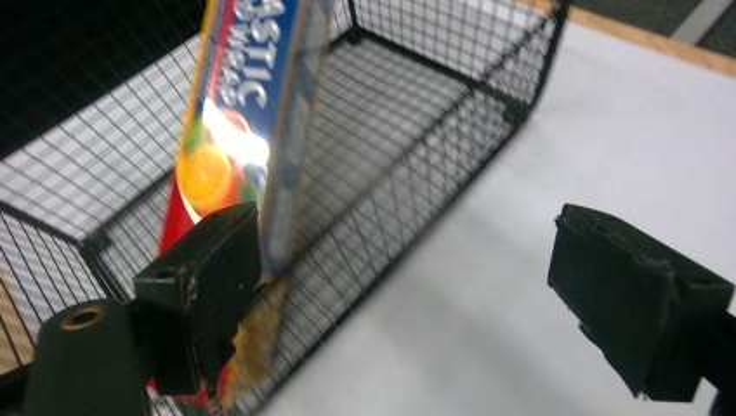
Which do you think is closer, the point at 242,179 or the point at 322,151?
the point at 242,179

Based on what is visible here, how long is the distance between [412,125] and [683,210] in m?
0.193

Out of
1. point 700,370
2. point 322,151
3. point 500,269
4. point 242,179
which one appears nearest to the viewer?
point 700,370

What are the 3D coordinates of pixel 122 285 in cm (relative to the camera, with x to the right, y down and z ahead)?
(-17.9, 5.7, 27.4)

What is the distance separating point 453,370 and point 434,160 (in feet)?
0.487

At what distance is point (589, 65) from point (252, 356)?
1.102 feet

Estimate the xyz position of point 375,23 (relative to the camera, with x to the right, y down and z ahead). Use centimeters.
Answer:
(0.8, -18.5, 37.6)

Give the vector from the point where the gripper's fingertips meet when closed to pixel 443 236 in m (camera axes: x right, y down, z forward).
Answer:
(0.043, 0.013, 0.146)

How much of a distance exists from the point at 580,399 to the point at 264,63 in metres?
0.242

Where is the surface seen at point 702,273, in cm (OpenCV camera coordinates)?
(5.4, 1.1, 6.1)

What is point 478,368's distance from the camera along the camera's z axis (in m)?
0.215

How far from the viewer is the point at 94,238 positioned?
298 millimetres

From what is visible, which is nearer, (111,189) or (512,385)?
(512,385)

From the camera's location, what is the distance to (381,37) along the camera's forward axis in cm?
36.7

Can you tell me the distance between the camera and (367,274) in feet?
0.821

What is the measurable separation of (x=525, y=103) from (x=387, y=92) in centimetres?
11.3

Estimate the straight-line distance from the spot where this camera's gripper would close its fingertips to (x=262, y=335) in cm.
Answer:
12.4

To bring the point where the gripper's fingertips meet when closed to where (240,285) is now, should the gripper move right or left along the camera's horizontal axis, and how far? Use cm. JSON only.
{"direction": "left", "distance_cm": 3.7}

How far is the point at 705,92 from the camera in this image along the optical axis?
28.4cm

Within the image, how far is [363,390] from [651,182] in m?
0.234

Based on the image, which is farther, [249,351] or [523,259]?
[523,259]

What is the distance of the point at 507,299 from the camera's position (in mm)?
232

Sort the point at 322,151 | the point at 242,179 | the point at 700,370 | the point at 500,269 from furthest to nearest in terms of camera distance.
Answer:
the point at 322,151
the point at 500,269
the point at 242,179
the point at 700,370

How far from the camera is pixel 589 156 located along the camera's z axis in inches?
10.69

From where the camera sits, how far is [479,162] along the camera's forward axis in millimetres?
282

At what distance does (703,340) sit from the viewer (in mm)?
61

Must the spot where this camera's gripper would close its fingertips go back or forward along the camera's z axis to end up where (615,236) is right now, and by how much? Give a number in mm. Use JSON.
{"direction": "back", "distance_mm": 39}
